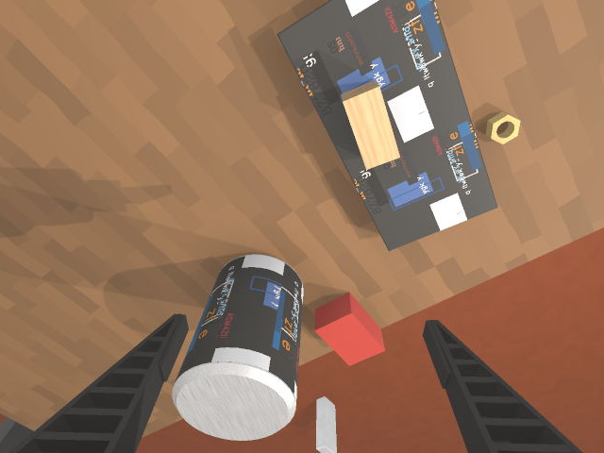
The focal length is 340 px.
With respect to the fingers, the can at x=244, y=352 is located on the left.
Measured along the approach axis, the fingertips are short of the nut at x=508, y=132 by 14.3 cm.
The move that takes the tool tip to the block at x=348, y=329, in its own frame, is 3.4 cm to the right, 13.3 cm down and 13.0 cm forward.
